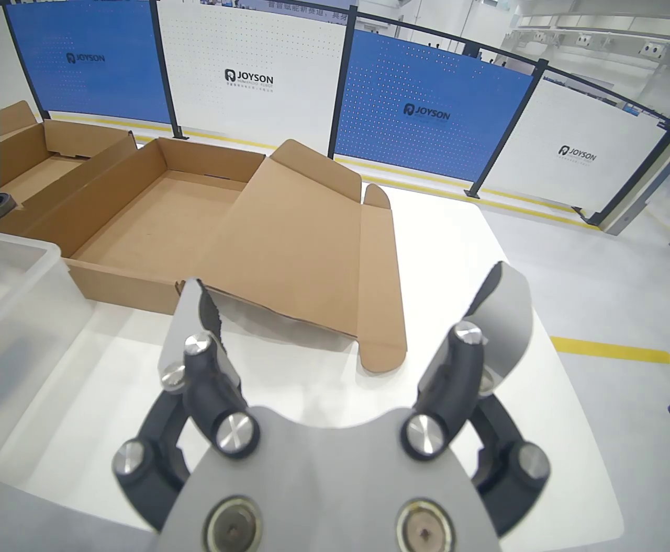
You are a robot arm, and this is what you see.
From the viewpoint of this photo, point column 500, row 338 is 0.081 m away.
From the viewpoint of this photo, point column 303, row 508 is 0.047 m away.
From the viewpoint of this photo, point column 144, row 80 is 2.020 m away.
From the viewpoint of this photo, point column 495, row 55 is 1.823 m away.
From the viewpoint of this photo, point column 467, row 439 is 0.251 m away.
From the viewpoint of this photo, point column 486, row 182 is 2.375 m away.
